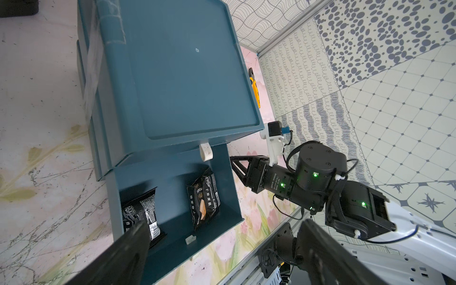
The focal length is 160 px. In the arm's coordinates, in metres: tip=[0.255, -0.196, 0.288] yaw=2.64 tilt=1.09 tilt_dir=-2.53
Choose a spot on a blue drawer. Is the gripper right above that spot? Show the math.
Blue drawer: at (176, 96)
Spot straight below the gripper: (126, 224)
Error right in the image ≈ -0.026 m, ignoring height (the point only appears right of the landing spot because of the viewpoint)
Error up in the image ≈ 0.106 m
Image right, in the arm's axes = (cos(yaw), sin(yaw)) = (cos(2.64), sin(2.64)) = (-0.877, 0.481)
Image up, in the arm's axes = (-sin(yaw), cos(yaw)) = (-0.481, -0.877)
Move = error right * image right + error up * image up = -0.026 * (-0.877, 0.481) + 0.106 * (-0.481, -0.877) = (-0.028, -0.105) m
Target = tip + move = (0.255, -0.196) + (-0.028, -0.105) = (0.227, -0.301) m
Distance to move = sqrt((-0.028)^2 + (-0.105)^2) = 0.109 m
Lined up (within 0.02 m)? 0.109 >= 0.02, so no
